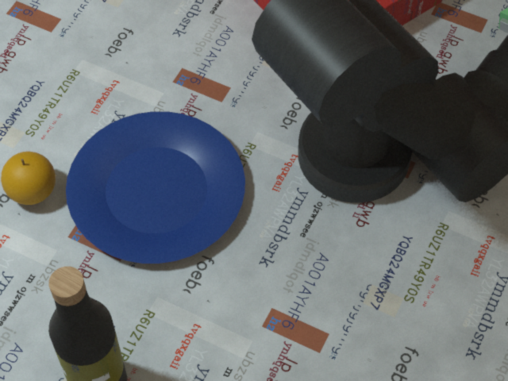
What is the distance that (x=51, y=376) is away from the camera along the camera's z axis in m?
1.132

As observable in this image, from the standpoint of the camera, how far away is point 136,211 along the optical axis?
123.2cm

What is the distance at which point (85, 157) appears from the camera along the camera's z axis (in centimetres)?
125.9

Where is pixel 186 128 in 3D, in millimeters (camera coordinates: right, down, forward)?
(-81, -73, 1282)

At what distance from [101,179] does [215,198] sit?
0.442 ft

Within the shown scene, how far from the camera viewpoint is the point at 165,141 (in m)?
1.280

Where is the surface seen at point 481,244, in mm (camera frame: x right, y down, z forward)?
(256, 60, 1215)

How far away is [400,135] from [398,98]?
2.54 inches

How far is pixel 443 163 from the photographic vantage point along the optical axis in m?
1.193

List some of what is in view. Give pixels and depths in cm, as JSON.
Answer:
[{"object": "bottle", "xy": [82, 331], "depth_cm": 97.8}]

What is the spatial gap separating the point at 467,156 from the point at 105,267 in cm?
41.6

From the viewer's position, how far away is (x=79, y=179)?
124.4 cm

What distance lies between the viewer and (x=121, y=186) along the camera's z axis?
4.102 feet

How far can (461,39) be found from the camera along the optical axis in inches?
53.93

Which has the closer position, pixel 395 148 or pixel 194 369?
pixel 194 369

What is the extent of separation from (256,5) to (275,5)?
0.374m

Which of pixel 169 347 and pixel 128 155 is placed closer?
pixel 169 347
